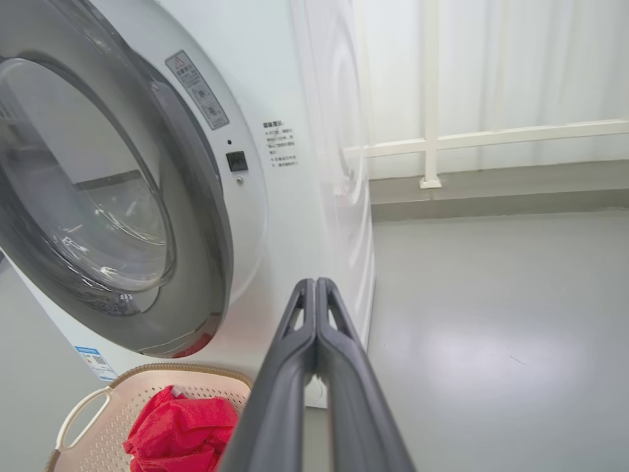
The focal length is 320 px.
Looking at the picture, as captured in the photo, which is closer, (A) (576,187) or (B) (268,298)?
(B) (268,298)

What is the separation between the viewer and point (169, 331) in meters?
0.484

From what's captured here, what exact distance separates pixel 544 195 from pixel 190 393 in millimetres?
1277

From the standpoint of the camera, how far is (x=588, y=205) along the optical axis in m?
1.146

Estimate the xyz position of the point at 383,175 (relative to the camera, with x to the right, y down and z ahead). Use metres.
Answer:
(0.305, -0.270, 1.494)

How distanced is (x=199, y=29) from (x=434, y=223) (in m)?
1.104

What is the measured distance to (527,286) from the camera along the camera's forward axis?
86.2 centimetres

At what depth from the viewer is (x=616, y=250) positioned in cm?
94.0

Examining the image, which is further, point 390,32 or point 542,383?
point 390,32

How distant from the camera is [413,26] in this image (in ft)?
3.939

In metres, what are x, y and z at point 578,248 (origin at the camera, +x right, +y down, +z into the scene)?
(0.785, 0.038, 0.974)

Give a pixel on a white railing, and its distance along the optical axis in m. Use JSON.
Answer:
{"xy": [541, 132], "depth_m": 1.215}

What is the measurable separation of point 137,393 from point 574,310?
98.9 centimetres

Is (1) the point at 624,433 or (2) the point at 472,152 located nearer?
(1) the point at 624,433

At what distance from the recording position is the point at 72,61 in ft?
1.087

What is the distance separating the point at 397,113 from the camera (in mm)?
1340

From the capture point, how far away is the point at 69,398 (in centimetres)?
75.1

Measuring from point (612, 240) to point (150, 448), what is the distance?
130.2cm
